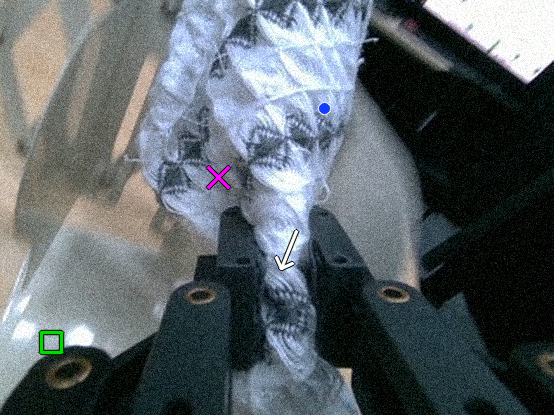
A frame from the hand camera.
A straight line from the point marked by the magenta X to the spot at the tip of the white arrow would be 0.032 m long.
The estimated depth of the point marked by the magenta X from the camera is 0.100 m.
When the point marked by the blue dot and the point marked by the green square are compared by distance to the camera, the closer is the point marked by the blue dot.
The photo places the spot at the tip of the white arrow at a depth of 0.083 m.
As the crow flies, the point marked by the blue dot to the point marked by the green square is 0.180 m.
